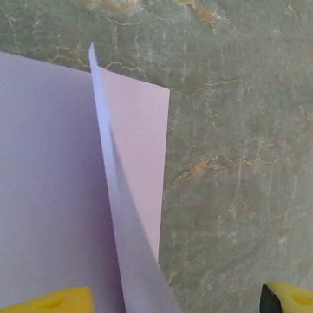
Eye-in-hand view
The range from the camera to pixel <44, 198> is 0.14 m.
The range from the camera to the paper @ <47, 184> is 0.14 m.
The range from the camera to pixel <71, 275> is 0.16 m.
